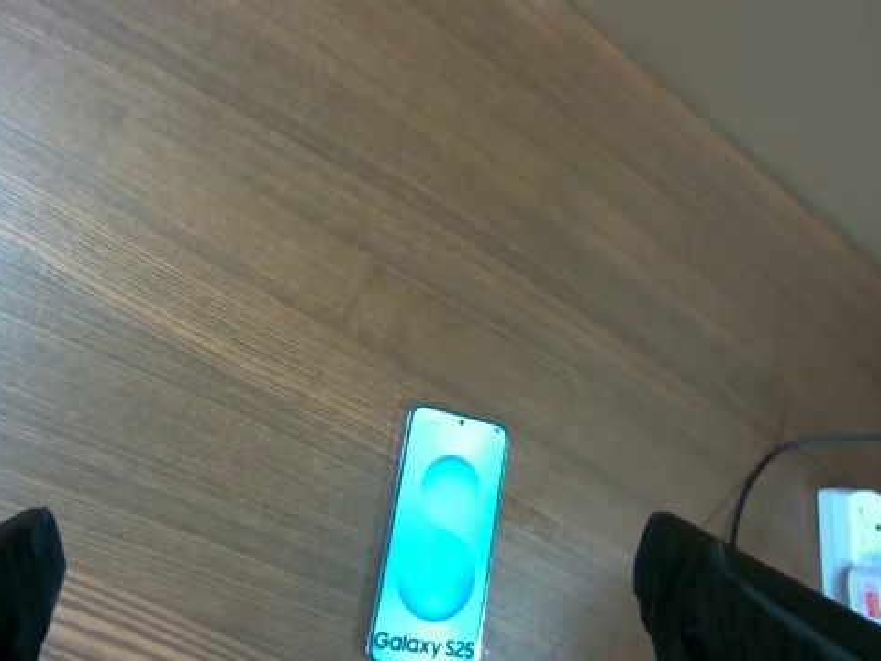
Question: Distance, please: fingertips to the phone near (437,557).
A. 273 mm B. 1358 mm C. 466 mm D. 796 mm
Answer: A

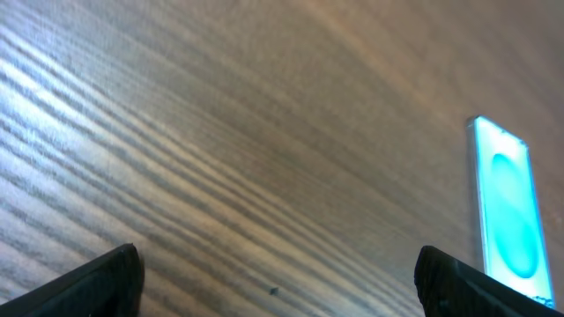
Question: Distance, please: fingertips to the phone near (514,250).
A. 116 mm B. 198 mm
Answer: B

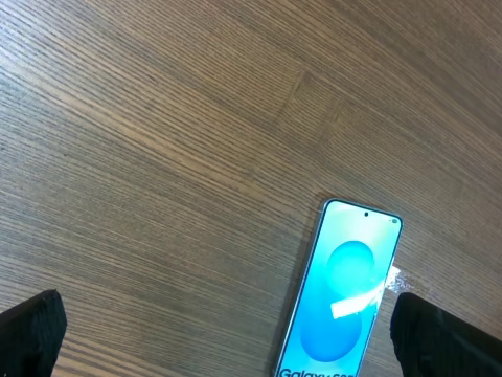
Question: Distance, please: fingertips to the phone near (352,250).
A. 514 mm B. 303 mm C. 105 mm D. 178 mm
Answer: D

